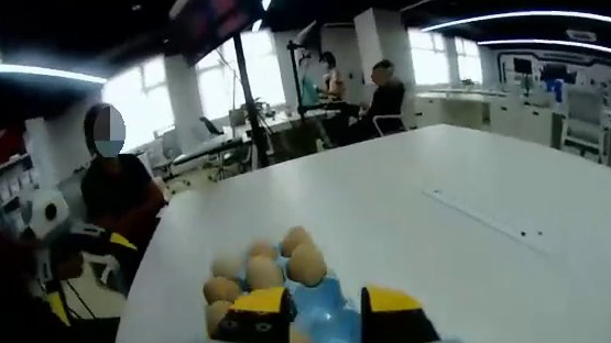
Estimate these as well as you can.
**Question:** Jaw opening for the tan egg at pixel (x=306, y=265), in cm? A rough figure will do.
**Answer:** Maybe 4 cm.

